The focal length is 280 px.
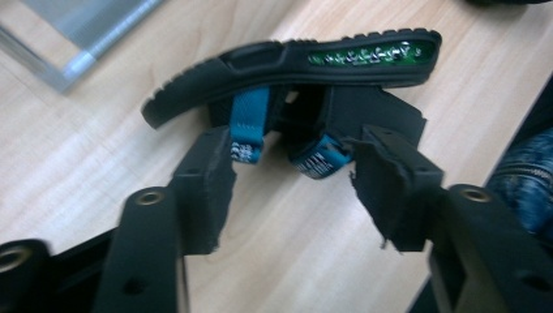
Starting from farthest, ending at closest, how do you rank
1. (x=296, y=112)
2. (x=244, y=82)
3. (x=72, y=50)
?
(x=72, y=50) → (x=296, y=112) → (x=244, y=82)

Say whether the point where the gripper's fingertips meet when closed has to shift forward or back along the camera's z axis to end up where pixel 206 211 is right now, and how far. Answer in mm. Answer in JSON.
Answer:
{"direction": "back", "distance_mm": 27}

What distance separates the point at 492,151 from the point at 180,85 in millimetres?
238

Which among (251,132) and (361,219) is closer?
(251,132)

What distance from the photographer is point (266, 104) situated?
16.7 centimetres

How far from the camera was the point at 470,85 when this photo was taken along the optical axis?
23.6 cm

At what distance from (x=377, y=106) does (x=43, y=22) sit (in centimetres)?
25.4

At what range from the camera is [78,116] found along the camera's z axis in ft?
0.663

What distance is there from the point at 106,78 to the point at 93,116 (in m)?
0.030

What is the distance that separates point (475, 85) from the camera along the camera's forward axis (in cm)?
23.6

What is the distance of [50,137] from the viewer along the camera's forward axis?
0.197 meters

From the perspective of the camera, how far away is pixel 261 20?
232 millimetres

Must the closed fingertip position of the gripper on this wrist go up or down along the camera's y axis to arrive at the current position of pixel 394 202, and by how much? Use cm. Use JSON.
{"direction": "down", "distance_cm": 1.8}

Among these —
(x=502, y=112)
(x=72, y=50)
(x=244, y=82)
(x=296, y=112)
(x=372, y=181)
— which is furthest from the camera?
(x=502, y=112)

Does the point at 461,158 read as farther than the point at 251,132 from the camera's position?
Yes

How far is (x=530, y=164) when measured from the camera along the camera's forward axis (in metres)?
0.258

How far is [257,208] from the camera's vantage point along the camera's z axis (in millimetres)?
199

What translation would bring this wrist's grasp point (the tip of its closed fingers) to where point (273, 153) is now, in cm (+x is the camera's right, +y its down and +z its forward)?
(-0.7, 0.2, 10.1)

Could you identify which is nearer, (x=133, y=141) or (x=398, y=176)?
(x=398, y=176)

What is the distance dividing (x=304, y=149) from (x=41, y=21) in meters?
0.224

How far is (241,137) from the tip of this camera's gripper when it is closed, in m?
0.064

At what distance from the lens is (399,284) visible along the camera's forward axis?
196 mm

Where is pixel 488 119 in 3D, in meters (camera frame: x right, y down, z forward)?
(0.174, -0.031, 0.230)

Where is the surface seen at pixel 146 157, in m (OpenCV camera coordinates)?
(-0.092, 0.000, 0.200)

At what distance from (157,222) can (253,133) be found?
106 millimetres

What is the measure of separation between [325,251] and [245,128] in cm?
10.2

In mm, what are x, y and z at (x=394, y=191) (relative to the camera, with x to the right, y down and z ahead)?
(35, 10, 83)
